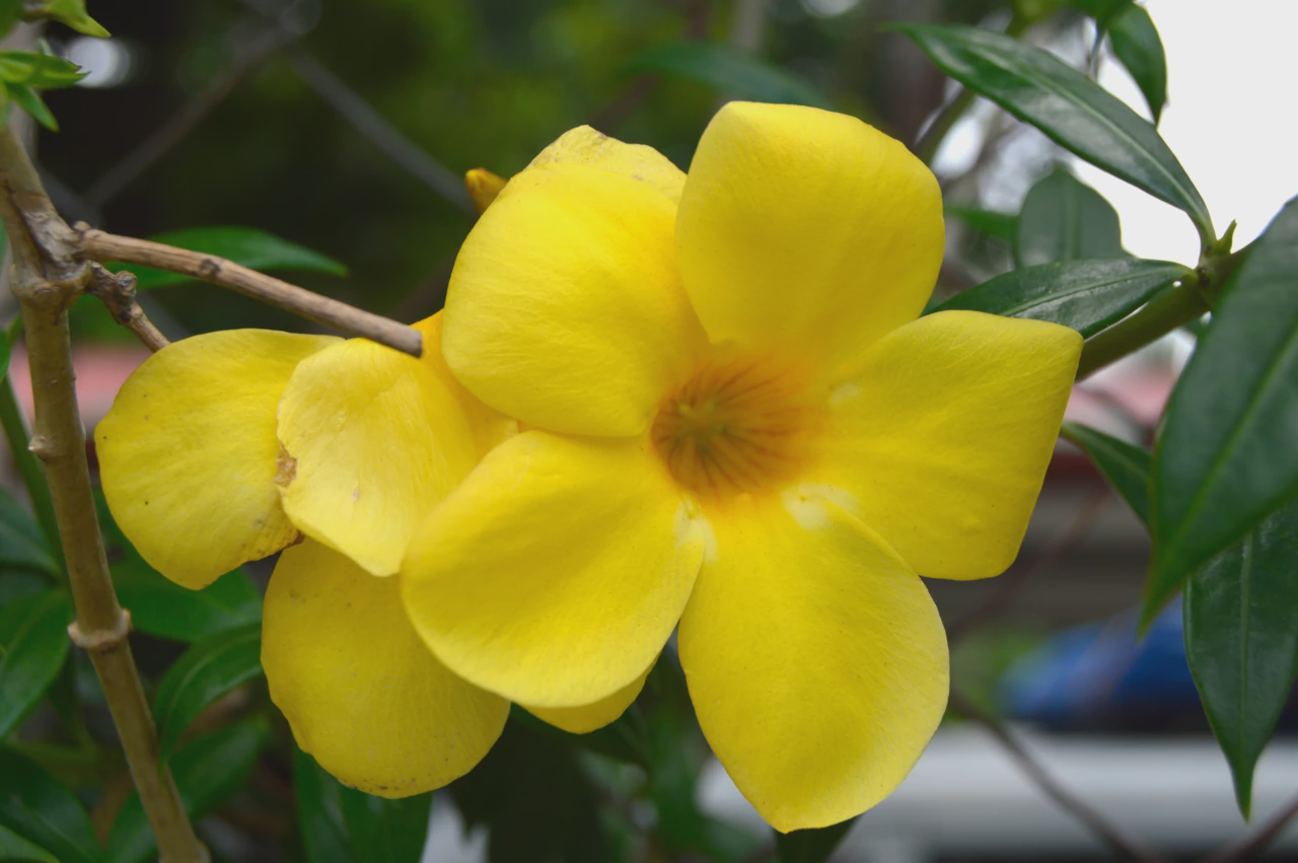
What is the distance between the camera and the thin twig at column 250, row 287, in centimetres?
14.3

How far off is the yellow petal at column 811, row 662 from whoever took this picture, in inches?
6.4

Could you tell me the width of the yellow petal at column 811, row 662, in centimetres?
3.3

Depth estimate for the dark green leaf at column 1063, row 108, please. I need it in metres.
0.214

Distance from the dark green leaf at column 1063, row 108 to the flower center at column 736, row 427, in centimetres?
7.8

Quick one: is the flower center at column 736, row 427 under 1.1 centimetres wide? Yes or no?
No.

